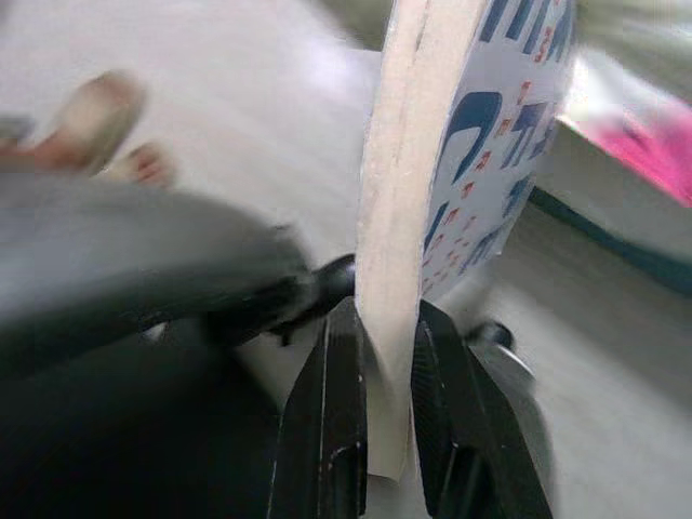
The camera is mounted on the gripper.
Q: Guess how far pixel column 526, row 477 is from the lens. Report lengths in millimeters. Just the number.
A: 63
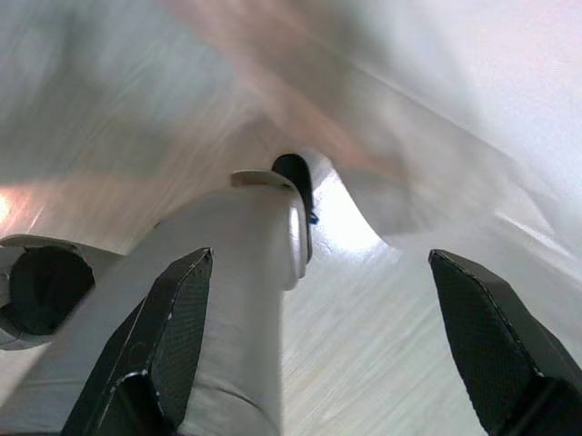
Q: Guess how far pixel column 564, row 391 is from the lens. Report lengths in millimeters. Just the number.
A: 65
